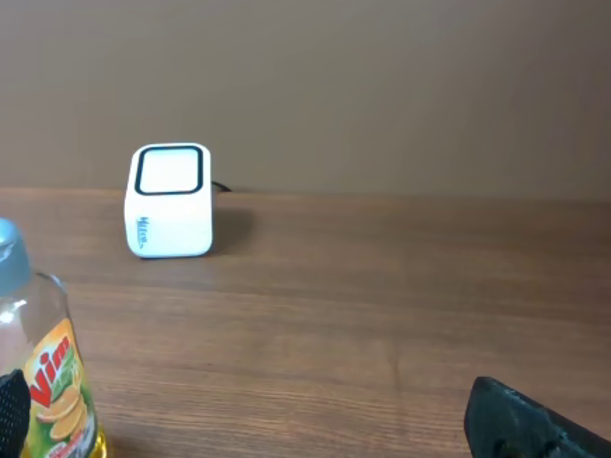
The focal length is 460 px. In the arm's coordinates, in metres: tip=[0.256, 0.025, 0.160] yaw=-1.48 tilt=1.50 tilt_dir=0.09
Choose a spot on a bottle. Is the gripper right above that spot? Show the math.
Bottle: pixel (7, 327)
Spot straight below the gripper: below the picture
Error right in the picture ≈ -0.106 m
Error up in the picture ≈ 0.086 m
Picture right, in the arm's axes = (cos(yaw), sin(yaw)) = (cos(-1.48), sin(-1.48)) = (0.091, -0.996)
Picture up, in the arm's axes = (-sin(yaw), cos(yaw)) = (0.996, 0.091)
Move = error right × picture right + error up × picture up = -0.106 × (0.091, -0.996) + 0.086 × (0.996, 0.091) = (0.076, 0.113) m
New position = tip + move = (0.256, 0.025) + (0.076, 0.113) = (0.332, 0.138) m
Distance to move = √(0.076² + 0.113²) = 0.136 m
Lined up (within 0.02 m)? 0.136 ≥ 0.02, so no
